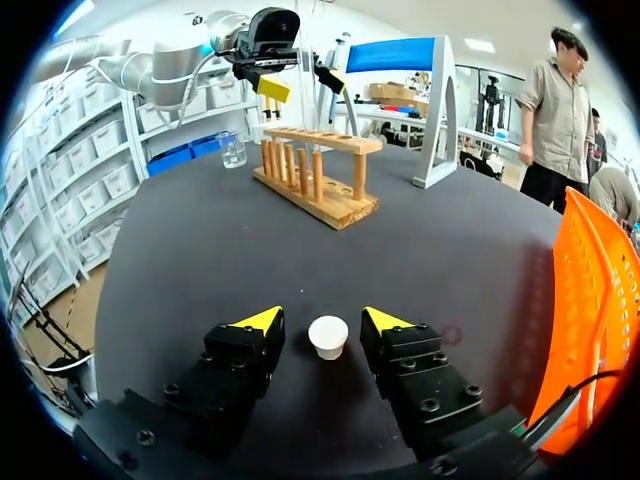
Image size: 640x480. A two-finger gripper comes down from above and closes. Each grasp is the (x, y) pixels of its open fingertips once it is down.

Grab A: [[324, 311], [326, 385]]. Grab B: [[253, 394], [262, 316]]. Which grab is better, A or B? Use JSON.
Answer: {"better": "A", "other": "misses"}

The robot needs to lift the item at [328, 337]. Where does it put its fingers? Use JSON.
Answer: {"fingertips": [[294, 347], [365, 341]]}

